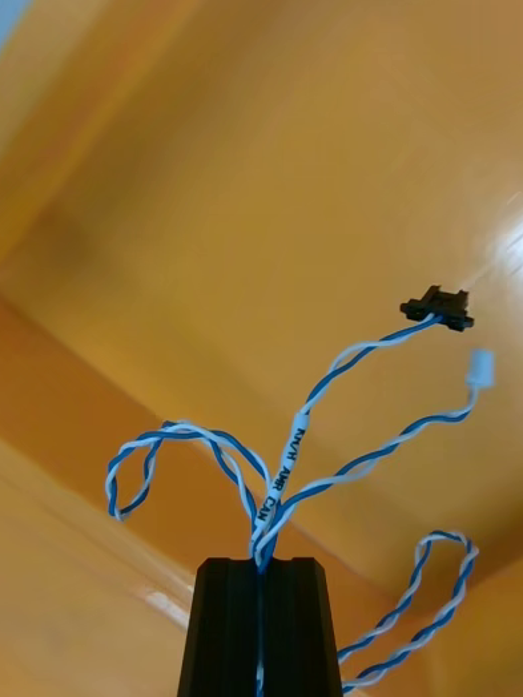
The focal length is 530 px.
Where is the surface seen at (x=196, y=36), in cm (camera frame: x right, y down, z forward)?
(-2.4, -11.6, 18.7)

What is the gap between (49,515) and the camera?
8.22 inches

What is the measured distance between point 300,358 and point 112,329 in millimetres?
88

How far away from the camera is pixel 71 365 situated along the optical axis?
0.809ft

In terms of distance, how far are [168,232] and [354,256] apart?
8.0cm

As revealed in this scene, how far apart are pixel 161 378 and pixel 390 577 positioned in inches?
6.85

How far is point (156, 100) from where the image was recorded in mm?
198

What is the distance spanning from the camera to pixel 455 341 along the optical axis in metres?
0.235

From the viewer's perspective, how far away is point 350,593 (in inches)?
11.37

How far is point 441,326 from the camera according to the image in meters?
0.233

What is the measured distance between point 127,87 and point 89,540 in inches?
7.02

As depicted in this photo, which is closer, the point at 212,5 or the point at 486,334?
the point at 212,5

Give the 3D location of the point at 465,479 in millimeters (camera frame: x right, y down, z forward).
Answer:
(103, 66, 269)

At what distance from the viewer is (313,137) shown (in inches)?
7.91

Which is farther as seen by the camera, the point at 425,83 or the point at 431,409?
the point at 431,409

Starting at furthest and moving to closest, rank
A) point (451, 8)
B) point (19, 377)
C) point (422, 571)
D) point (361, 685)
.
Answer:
point (422, 571)
point (361, 685)
point (19, 377)
point (451, 8)

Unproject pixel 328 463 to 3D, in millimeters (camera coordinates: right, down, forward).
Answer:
(34, 58, 270)

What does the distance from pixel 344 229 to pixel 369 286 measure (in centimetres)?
2.8

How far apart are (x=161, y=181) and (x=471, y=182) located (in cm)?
12.5

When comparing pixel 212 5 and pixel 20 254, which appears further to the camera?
pixel 20 254

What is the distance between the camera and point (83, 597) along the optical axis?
32.8 cm

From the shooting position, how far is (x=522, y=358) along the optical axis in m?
0.237

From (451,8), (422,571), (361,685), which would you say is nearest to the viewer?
(451,8)
